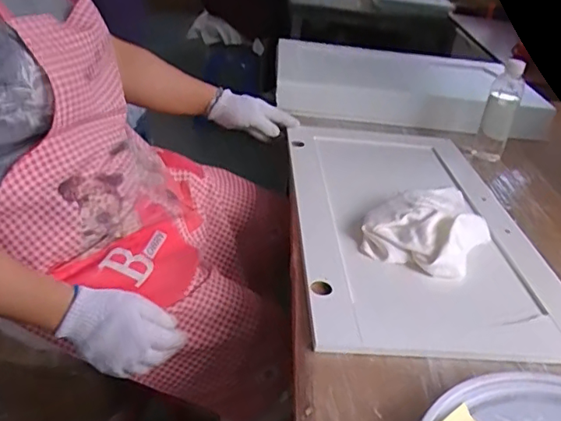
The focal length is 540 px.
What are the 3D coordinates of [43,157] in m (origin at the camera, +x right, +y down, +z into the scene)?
(-0.287, -0.064, 0.648)

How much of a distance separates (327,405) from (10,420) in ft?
3.108

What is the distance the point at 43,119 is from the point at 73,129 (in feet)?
0.149

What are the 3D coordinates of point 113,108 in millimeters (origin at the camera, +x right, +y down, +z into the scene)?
(-230, -140, 739)

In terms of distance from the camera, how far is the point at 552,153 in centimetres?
139.3

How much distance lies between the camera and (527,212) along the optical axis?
0.876m

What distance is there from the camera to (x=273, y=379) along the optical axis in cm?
79.3

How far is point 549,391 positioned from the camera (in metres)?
0.510

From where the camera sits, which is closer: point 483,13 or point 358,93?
point 358,93

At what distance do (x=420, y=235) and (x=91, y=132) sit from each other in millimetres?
452

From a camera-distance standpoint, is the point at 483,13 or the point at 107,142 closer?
the point at 107,142

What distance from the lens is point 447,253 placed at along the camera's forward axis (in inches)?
26.70

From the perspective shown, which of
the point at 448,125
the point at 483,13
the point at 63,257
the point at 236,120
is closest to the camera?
the point at 63,257

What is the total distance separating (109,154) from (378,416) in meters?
0.494

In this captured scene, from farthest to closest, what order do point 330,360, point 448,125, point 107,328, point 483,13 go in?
point 483,13, point 448,125, point 107,328, point 330,360

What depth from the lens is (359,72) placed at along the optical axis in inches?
49.55

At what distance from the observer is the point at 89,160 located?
27.42 inches

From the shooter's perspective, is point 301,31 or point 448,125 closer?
point 448,125

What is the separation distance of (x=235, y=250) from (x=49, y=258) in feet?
1.113

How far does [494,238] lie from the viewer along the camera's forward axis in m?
0.745

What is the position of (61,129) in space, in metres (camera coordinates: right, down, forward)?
(-0.264, -0.097, 0.648)

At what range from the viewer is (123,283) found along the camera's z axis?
2.314 ft

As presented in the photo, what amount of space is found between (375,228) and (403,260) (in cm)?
5.6
